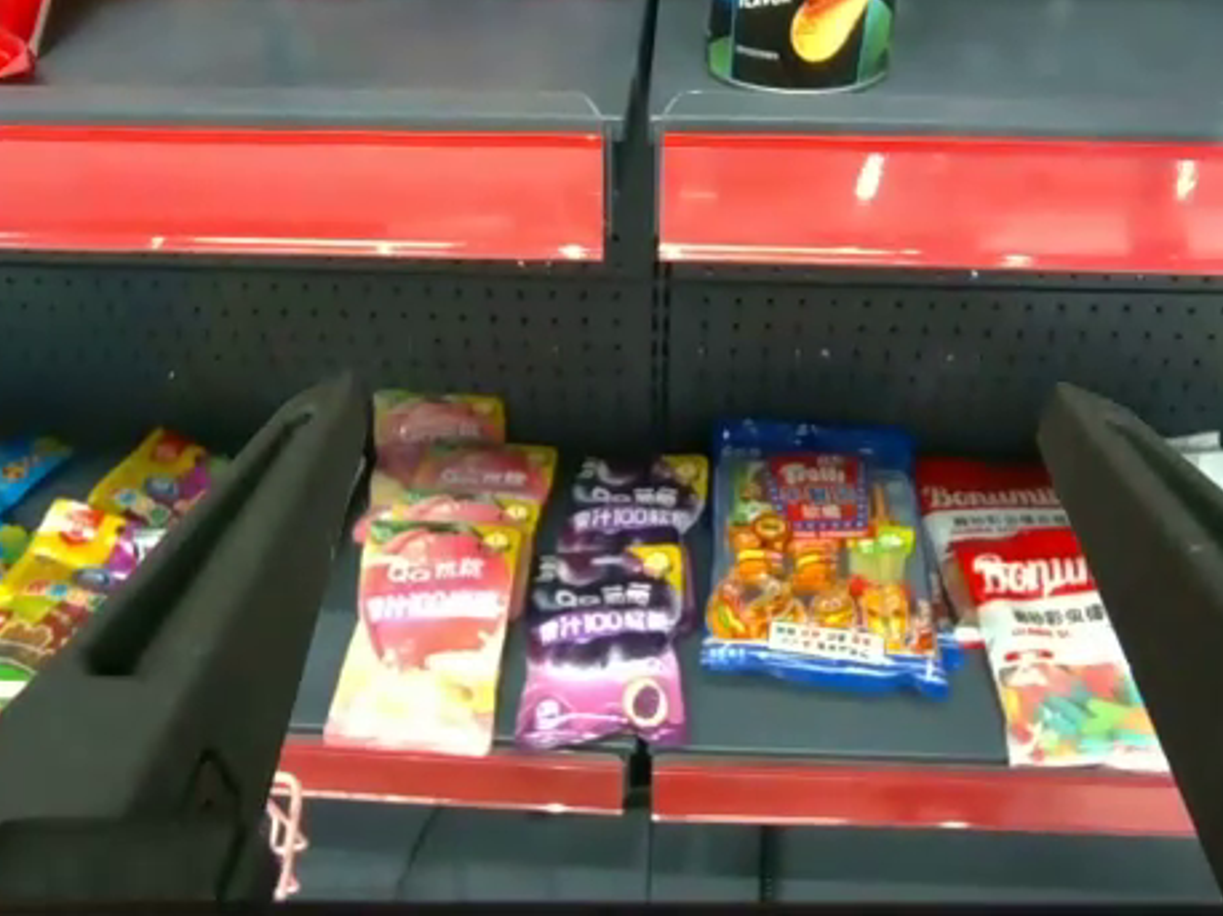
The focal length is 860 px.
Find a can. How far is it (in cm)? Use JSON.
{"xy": [799, 6], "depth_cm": 27.2}
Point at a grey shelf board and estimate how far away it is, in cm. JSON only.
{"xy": [1056, 46], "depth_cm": 31.3}
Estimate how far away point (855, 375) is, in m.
0.694
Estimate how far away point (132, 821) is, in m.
0.065
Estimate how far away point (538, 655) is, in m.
0.586
